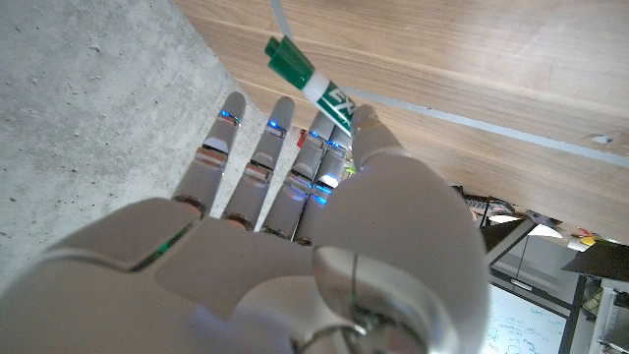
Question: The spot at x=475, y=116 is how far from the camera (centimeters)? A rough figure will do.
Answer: 31 cm.

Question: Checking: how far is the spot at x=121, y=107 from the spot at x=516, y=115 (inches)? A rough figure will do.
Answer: 23 in.

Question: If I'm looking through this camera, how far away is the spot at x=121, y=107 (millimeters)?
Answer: 367 mm.

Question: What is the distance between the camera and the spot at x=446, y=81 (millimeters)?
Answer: 278 mm.

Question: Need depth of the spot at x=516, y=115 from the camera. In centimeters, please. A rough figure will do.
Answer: 28 cm.

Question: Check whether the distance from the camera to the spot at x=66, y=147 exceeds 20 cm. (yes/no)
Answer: Yes.

